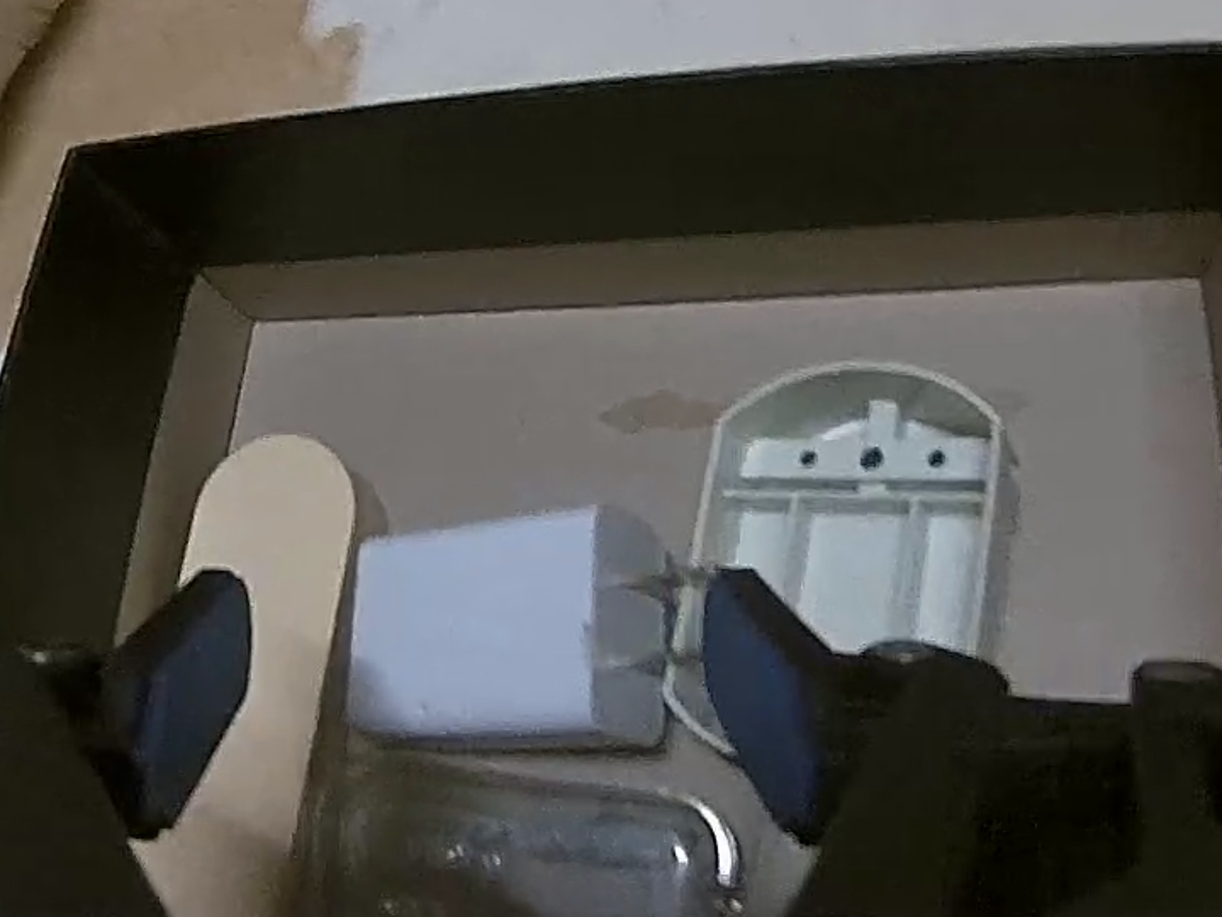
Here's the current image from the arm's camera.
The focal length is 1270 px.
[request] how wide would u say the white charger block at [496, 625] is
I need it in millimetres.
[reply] 37
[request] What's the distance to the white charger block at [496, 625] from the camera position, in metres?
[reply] 0.193
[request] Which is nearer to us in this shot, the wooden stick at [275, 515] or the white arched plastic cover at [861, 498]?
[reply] white arched plastic cover
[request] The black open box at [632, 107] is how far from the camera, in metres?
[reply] 0.184
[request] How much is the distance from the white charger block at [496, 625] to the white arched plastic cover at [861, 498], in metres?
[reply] 0.061
